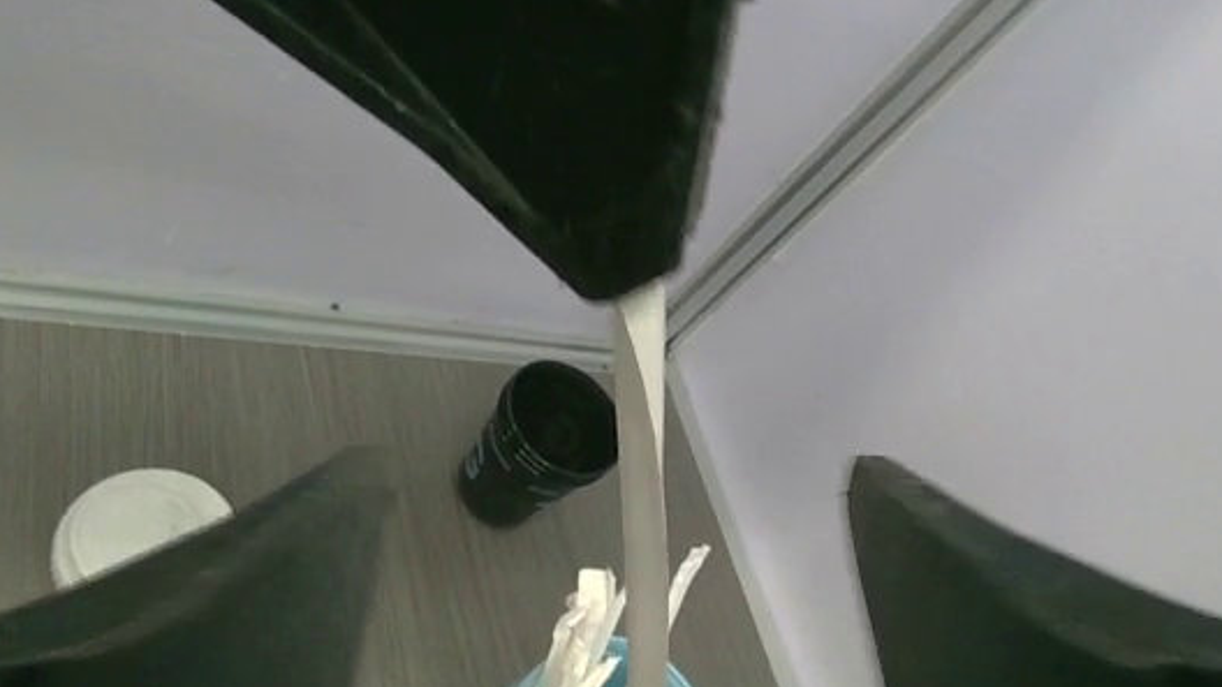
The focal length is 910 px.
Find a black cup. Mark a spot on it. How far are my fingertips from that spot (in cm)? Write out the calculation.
Where the fingertips would meet: pixel (611, 476), depth ~ 14.9 cm
Black cup: pixel (514, 473), depth ~ 58.3 cm
Forward = object depth - fingertip depth = 58.3 - 14.9 = 43.4 cm
Right of the fingertips ~ -7.0 cm
Down from the fingertips ~ 5.0 cm
Total distance = sqrt(forward**2 + right**2 + down**2) = sqrt(43.4**2 + (-7.0)**2 + 5.0**2) = 44.2 cm
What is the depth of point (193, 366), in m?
0.581
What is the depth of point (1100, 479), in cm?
57.4
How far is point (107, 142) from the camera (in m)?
0.534
